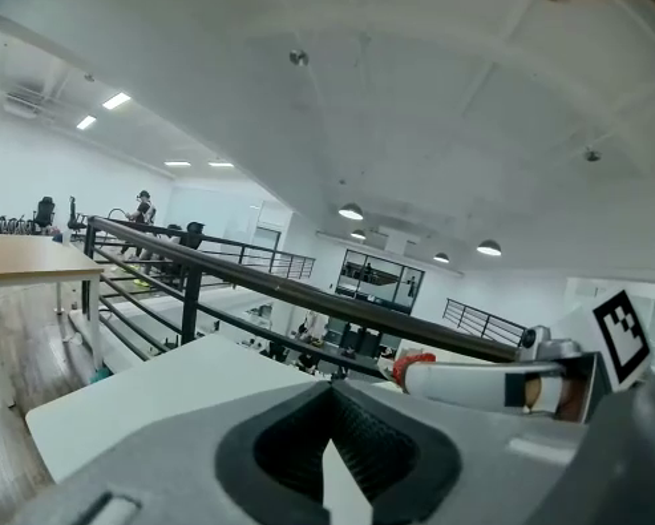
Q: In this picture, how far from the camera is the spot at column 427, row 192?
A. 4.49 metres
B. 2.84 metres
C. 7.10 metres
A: A. 4.49 metres
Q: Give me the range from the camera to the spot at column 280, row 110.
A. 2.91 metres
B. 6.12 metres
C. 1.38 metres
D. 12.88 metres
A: A. 2.91 metres
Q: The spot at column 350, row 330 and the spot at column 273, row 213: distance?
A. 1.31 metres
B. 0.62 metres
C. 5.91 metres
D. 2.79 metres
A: C. 5.91 metres
